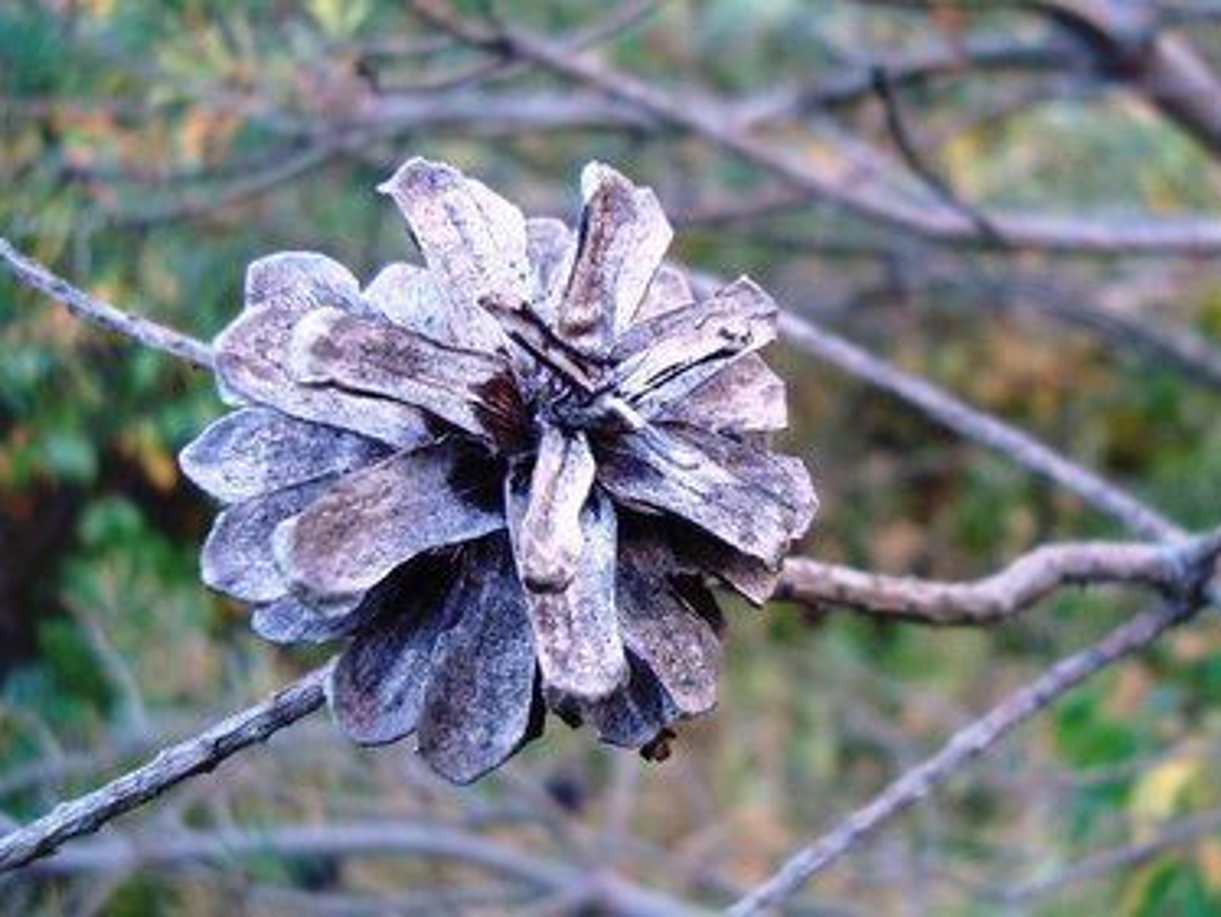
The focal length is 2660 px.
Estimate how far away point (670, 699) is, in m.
0.24
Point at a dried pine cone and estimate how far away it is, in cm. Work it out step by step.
Location: (501, 474)
Edges: (194, 442), (814, 500)
Apparent size = √((814 − 194)² + (500 − 442)²) = 623 px
Physical size ≈ 5.7 cm
Distance from the camera = focal length × physical size / apparent size = 2660 × 5.7 / 623 = 24.3 cm
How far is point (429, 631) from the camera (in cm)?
24.4
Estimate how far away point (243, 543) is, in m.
0.24
